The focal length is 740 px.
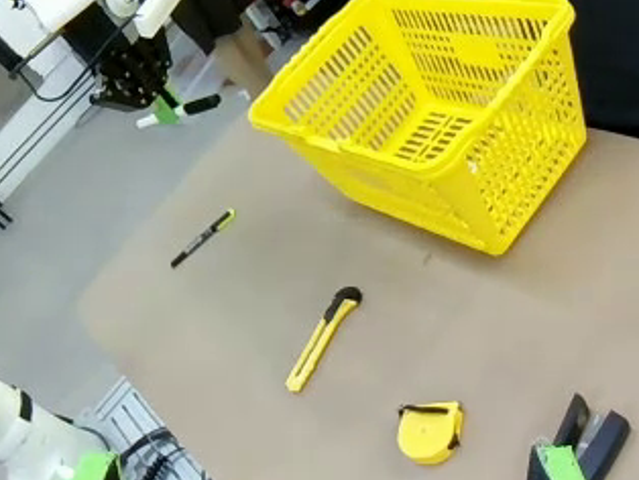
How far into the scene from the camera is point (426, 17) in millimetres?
893

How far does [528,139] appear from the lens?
0.734 metres

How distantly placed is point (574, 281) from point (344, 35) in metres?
0.444

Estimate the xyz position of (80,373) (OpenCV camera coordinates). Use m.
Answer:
(-0.917, 0.511, 2.705)

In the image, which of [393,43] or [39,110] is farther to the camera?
[39,110]

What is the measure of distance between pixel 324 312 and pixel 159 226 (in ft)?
1.565

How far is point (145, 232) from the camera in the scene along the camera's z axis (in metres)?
1.262

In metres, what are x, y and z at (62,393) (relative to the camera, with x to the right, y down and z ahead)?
(-0.992, 0.592, 2.693)

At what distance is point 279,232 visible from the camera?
3.432 ft

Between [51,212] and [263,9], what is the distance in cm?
159.7

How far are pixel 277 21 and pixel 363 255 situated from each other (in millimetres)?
2559

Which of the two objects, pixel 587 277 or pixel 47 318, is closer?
pixel 587 277

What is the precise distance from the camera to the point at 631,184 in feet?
2.463

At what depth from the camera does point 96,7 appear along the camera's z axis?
2.159ft

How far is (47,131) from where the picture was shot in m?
4.405

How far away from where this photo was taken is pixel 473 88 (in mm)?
933

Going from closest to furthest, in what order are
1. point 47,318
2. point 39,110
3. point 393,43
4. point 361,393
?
point 361,393
point 393,43
point 47,318
point 39,110

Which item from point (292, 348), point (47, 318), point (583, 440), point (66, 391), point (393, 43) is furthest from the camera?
point (47, 318)

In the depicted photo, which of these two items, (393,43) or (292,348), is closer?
(292,348)

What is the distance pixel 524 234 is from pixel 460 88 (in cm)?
25.5

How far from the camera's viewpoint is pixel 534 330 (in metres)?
0.712

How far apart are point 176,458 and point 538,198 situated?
658 mm

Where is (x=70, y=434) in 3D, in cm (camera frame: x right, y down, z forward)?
(-40.0, 31.2, 111.4)
